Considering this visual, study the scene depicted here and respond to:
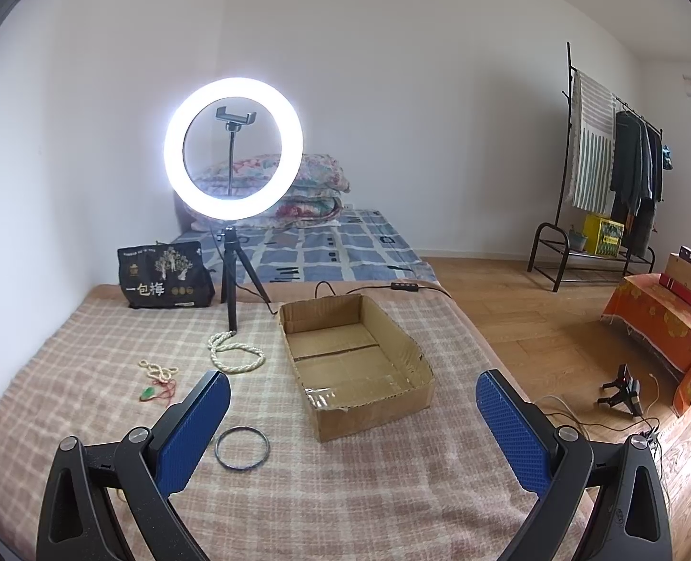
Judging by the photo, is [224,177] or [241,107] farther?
[224,177]

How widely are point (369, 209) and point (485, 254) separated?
35.80 inches

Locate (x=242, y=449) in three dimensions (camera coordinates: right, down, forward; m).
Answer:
(-0.129, 0.206, 0.301)

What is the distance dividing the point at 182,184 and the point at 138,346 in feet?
1.045

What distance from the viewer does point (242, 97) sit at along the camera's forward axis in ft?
1.309

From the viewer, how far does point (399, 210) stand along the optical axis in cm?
178.2

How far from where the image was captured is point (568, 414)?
0.670m

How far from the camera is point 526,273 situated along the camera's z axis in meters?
1.744

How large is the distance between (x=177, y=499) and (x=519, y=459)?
345 millimetres

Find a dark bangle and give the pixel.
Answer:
(241, 447)

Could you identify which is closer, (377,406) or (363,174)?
(377,406)

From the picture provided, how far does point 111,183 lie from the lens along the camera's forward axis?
0.662 meters

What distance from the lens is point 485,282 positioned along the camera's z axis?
1.585 m

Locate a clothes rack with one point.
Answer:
(612, 161)

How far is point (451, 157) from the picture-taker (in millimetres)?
1649

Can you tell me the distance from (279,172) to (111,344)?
47.6 cm

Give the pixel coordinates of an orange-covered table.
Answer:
[673, 322]

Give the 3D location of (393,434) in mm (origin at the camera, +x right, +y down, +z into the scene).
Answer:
(60, 197, 336)

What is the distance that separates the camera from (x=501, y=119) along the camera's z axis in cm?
153.1

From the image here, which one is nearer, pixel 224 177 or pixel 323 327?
pixel 323 327

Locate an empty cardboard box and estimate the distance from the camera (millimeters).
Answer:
(354, 355), 478 millimeters
